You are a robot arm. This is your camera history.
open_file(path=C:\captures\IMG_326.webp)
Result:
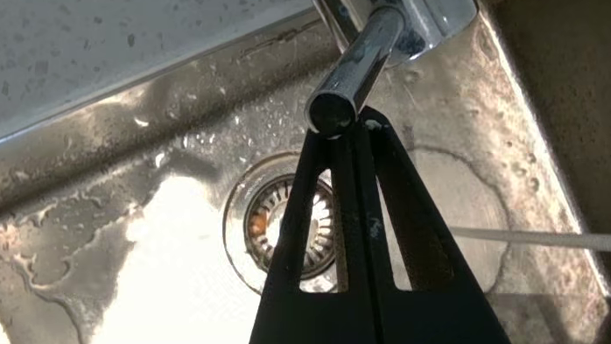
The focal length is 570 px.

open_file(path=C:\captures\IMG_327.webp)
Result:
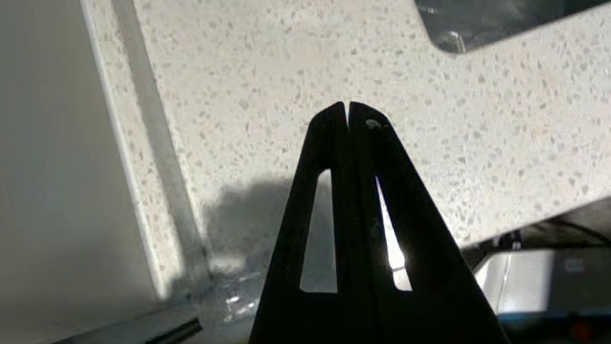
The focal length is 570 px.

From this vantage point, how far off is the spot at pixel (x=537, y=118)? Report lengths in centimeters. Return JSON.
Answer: {"estimate_cm": 31}
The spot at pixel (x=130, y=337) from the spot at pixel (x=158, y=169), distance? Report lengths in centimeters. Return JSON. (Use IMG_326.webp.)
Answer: {"estimate_cm": 12}
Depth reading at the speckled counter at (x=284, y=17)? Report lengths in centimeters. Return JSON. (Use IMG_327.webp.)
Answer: {"estimate_cm": 32}
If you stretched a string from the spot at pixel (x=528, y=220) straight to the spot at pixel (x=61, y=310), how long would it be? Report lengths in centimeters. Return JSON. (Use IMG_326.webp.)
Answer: {"estimate_cm": 38}
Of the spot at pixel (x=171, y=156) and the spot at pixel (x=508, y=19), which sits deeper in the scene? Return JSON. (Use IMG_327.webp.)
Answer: {"estimate": "spot at pixel (x=508, y=19)"}
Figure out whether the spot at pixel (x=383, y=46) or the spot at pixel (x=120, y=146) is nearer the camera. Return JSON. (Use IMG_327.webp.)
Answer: {"estimate": "spot at pixel (x=120, y=146)"}
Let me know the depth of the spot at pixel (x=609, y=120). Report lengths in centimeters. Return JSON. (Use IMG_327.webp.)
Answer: {"estimate_cm": 30}
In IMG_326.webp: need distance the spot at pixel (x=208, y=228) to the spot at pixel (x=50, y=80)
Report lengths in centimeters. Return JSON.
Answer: {"estimate_cm": 24}
